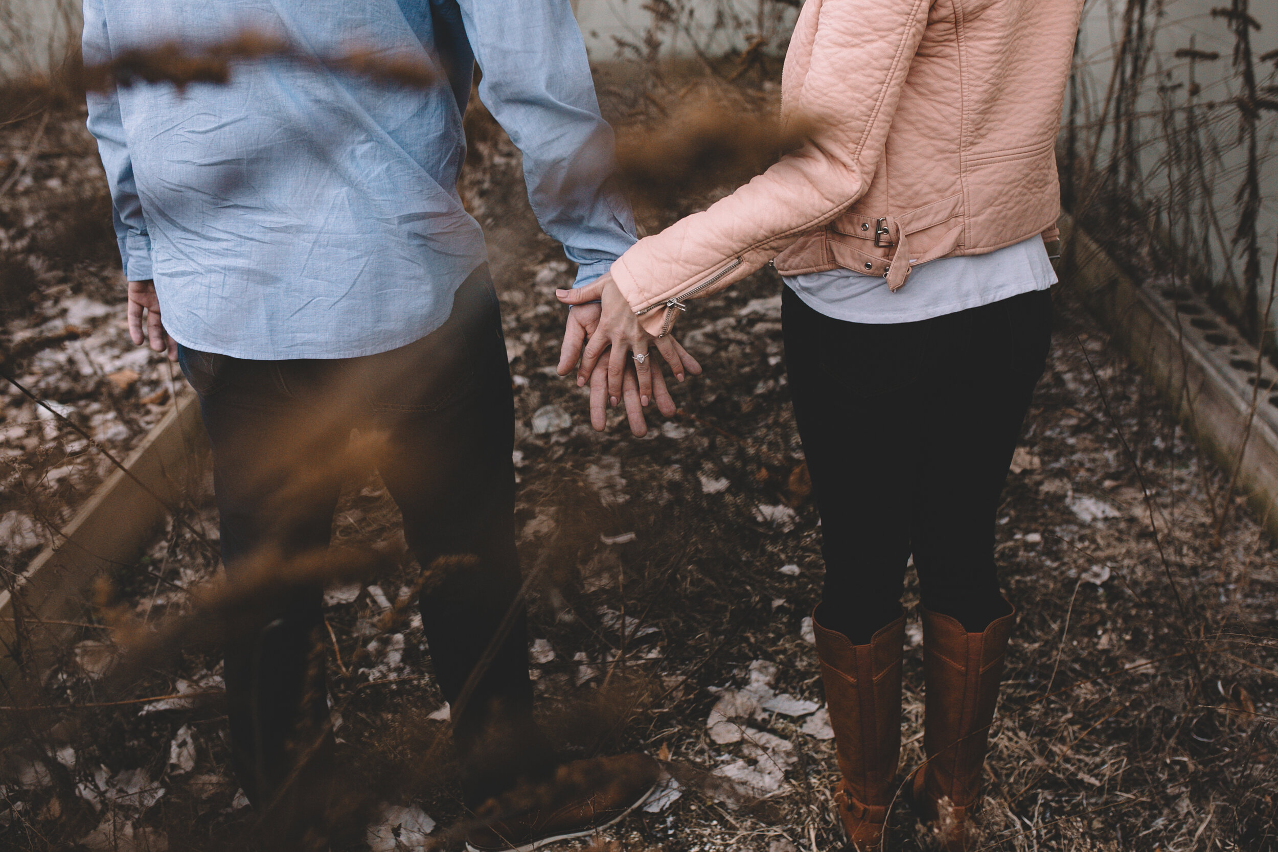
viewer distance to the black leggings @ [913, 451] = 1.6 metres.
range delta the spot at pixel [1034, 568] minus the boot shaft @ [959, 701] = 0.8 metres.
more distant: the jacket zipper @ [688, 295] or the spot at pixel [26, 268] = The jacket zipper @ [688, 295].
